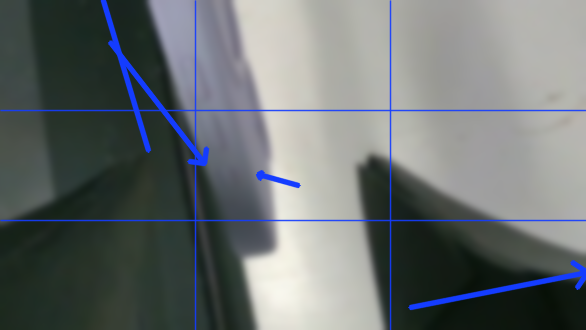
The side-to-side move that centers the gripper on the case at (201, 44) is 1.2cm left.
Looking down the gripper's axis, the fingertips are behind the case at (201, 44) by 0.5cm.
